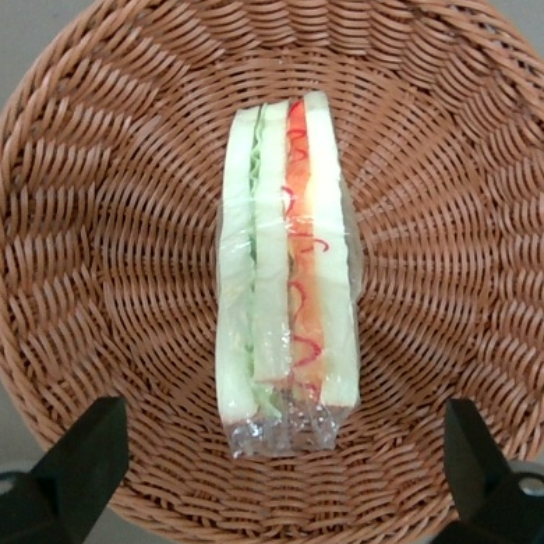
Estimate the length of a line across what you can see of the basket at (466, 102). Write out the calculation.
True size ≈ 29.0 cm
Edge pixels: (38, 440), (539, 60)
Size in the image = √((539 - 38)² + (440 - 60)²) = 629 px
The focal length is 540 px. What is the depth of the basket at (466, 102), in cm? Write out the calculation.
Distance = focal length × true size / size in the image = 540 × 29.0 / 629 = 24.9 cm
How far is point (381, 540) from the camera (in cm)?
26.5
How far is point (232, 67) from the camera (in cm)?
27.4
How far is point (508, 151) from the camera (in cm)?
26.4
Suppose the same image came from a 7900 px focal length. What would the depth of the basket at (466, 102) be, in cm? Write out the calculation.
Distance = focal length × true size / size in the image = 7900 × 29.0 / 629 = 364.2 cm
